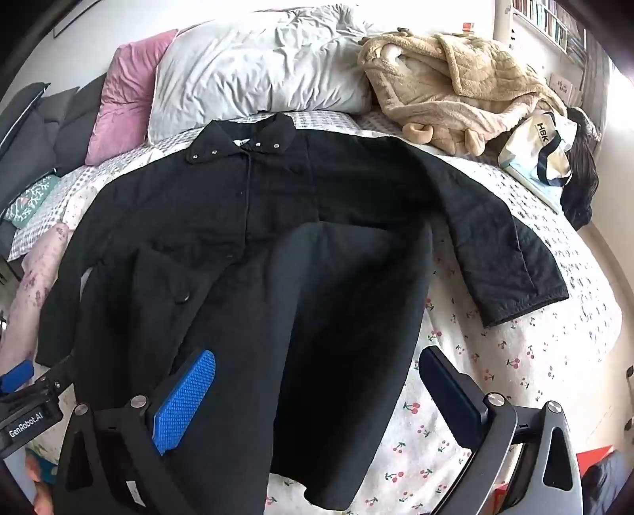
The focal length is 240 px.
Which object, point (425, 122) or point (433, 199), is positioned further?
point (425, 122)

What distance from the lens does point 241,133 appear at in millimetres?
485

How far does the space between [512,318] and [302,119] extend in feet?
2.373

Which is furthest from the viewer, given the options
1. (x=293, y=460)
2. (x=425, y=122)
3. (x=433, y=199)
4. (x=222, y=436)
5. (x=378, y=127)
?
(x=378, y=127)

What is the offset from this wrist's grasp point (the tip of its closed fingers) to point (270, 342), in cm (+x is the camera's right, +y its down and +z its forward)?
(-3.3, 1.0, 3.0)

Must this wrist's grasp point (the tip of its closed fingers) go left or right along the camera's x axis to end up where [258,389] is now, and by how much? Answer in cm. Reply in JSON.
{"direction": "left", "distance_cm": 3.7}

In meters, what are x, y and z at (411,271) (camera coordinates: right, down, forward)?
(0.094, -0.002, 0.232)

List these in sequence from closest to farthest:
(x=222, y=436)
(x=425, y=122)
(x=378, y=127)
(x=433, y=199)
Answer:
1. (x=222, y=436)
2. (x=433, y=199)
3. (x=425, y=122)
4. (x=378, y=127)

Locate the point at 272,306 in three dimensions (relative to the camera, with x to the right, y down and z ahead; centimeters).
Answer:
(-3.3, 2.4, 17.6)

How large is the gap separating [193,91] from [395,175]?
657 millimetres

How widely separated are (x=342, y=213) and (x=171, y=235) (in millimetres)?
270

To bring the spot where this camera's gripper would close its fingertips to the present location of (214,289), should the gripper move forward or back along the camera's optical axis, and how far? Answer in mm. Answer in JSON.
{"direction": "forward", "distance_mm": 54}

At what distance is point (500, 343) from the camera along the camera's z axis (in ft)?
0.701

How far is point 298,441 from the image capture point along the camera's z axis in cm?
18.0

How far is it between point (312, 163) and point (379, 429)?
16.69 inches

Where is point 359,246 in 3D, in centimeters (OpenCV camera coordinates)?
(5.1, -3.3, 29.0)

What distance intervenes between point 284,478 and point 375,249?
27.3 centimetres

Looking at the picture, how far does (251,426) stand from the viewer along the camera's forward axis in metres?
0.121

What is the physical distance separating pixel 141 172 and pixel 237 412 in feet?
1.719

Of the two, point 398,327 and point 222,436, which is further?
point 398,327

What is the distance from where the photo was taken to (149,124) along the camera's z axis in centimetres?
53.5

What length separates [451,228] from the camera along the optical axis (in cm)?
26.6

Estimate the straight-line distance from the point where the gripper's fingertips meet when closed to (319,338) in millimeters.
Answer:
115

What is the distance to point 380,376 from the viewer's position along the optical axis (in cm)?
16.6

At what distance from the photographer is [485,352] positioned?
224 mm

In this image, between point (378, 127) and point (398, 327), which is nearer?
point (398, 327)

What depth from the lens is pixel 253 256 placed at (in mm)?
203
